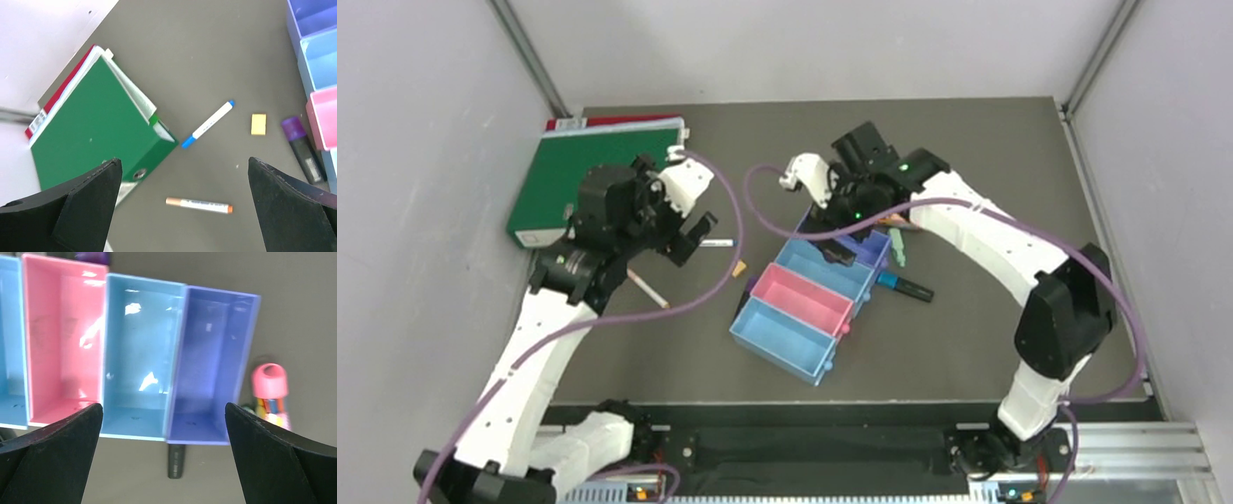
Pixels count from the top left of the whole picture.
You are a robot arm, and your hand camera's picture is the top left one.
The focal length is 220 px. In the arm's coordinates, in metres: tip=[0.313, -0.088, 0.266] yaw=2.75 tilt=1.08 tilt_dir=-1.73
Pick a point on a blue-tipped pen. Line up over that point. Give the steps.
Blue-tipped pen: at (207, 124)
Where the gripper would land: (245, 167)
Gap right in the picture ≈ -0.062 m
Gap up in the picture ≈ 0.078 m
Picture right, in the arm's axes = (cos(yaw), sin(yaw)) = (cos(2.75), sin(2.75)) = (-0.924, 0.382)
Picture up, in the arm's axes = (-sin(yaw), cos(yaw)) = (-0.382, -0.924)
Move = gap right * picture right + gap up * picture up = -0.062 * (-0.924, 0.382) + 0.078 * (-0.382, -0.924) = (0.027, -0.096) m
Target = tip + move = (0.313, -0.088) + (0.027, -0.096) = (0.340, -0.184) m
Length of the move = sqrt(0.027^2 + (-0.096)^2) = 0.100 m
Already lined up (within 0.02 m)? 0.100 >= 0.02, so no
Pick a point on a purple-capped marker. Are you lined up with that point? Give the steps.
Purple-capped marker: at (301, 149)
Where the gripper would land: (245, 167)
Gap right in the picture ≈ 0.085 m
Gap up in the picture ≈ 0.024 m
Picture right, in the arm's axes = (cos(yaw), sin(yaw)) = (cos(2.75), sin(2.75)) = (-0.924, 0.382)
Picture up, in the arm's axes = (-sin(yaw), cos(yaw)) = (-0.382, -0.924)
Move = gap right * picture right + gap up * picture up = 0.085 * (-0.924, 0.382) + 0.024 * (-0.382, -0.924) = (-0.088, 0.010) m
Target = tip + move = (0.313, -0.088) + (-0.088, 0.010) = (0.225, -0.078) m
Length of the move = sqrt((-0.088)^2 + 0.010^2) = 0.089 m
Lined up (within 0.02 m)? 0.089 >= 0.02, so no
